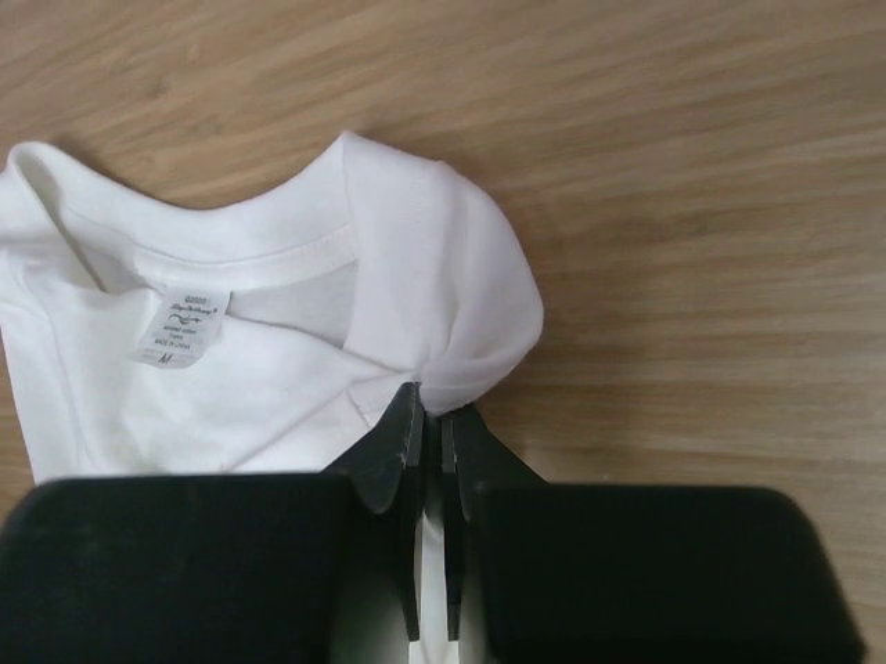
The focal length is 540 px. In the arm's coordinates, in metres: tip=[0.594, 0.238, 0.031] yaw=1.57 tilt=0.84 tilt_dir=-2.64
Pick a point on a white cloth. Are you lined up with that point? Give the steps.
White cloth: pixel (374, 275)
Spot straight below the gripper: (442, 393)
Offset right in the image ≈ -0.019 m
Offset up in the image ≈ 0.033 m
Image right, in the arm's axes = (cos(yaw), sin(yaw)) = (cos(1.57), sin(1.57)) = (0.001, 1.000)
Image up, in the arm's axes = (-sin(yaw), cos(yaw)) = (-1.000, 0.001)
Move = offset right · image right + offset up · image up = -0.019 · (0.001, 1.000) + 0.033 · (-1.000, 0.001) = (-0.033, -0.019) m
Goal = tip + move = (0.594, 0.238) + (-0.033, -0.019) = (0.561, 0.219) m
Distance to move = √((-0.033)² + (-0.019)²) = 0.038 m
Lined up (within 0.02 m)? 0.038 ≥ 0.02, so no
